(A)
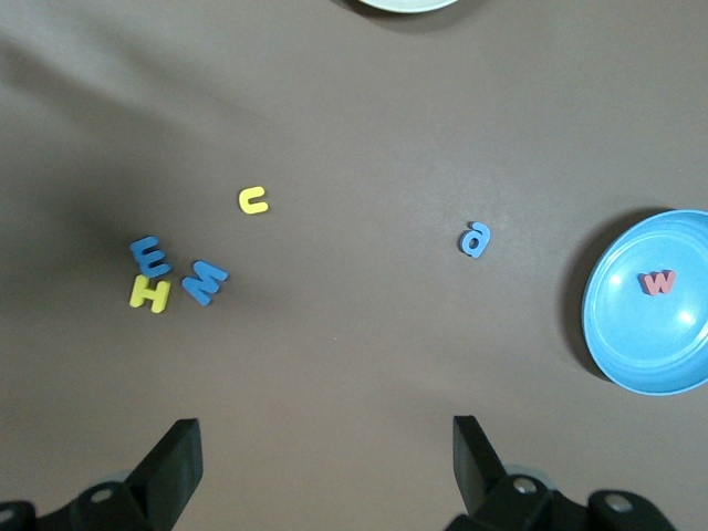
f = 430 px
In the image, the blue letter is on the left.
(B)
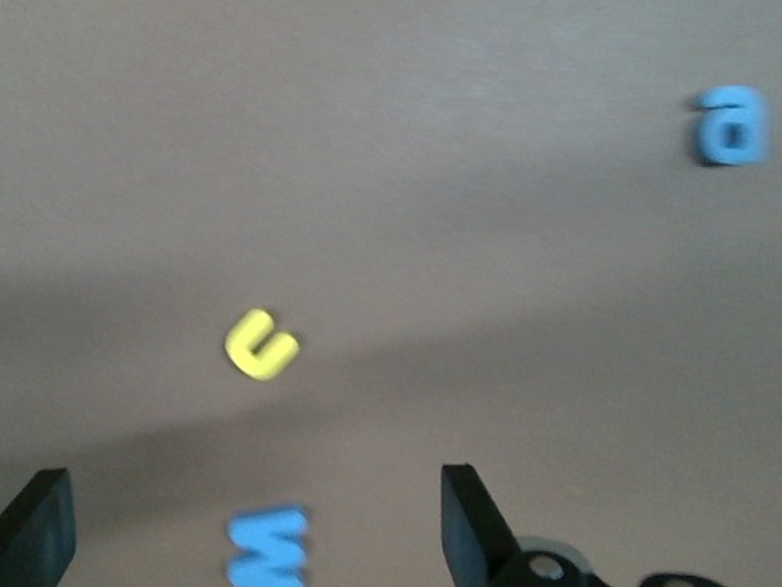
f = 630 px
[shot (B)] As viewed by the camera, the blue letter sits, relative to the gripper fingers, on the right.
